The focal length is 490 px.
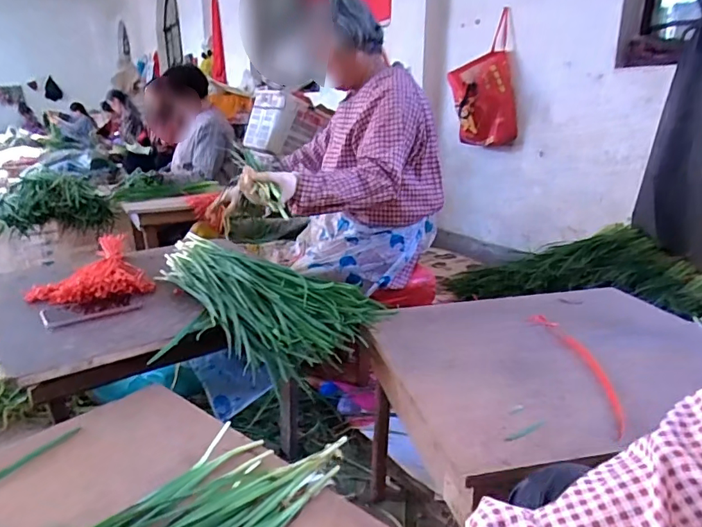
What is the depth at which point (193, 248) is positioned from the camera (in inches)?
41.53

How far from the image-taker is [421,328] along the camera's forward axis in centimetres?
89.8

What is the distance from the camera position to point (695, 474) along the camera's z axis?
0.975ft

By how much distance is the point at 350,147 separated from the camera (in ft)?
4.092

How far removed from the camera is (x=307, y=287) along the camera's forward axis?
936 mm

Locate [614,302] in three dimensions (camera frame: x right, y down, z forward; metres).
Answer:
(0.520, 0.076, 0.978)

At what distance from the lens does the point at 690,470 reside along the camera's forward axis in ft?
0.982

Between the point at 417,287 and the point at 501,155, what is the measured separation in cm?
117.9

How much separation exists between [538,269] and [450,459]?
1.324 m

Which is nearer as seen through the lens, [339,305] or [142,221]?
[339,305]

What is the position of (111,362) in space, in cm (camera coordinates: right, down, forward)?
(-38.2, 15.9, 76.8)

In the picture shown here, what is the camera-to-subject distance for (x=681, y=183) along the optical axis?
5.837ft

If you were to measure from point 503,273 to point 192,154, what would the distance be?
148.4cm

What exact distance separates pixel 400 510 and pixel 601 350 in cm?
51.1

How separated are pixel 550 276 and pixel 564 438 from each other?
47.72 inches

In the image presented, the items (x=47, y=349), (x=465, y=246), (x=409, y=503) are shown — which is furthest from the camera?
(x=465, y=246)

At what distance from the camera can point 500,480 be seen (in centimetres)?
54.9

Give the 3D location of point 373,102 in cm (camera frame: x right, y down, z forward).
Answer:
(5.5, -40.4, 122.4)

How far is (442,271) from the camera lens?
7.945ft

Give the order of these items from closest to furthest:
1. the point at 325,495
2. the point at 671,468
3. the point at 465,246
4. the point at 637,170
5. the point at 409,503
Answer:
1. the point at 671,468
2. the point at 325,495
3. the point at 409,503
4. the point at 637,170
5. the point at 465,246

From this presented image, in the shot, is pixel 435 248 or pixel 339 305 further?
pixel 435 248

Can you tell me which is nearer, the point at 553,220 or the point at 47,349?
the point at 47,349

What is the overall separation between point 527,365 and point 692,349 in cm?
27.2
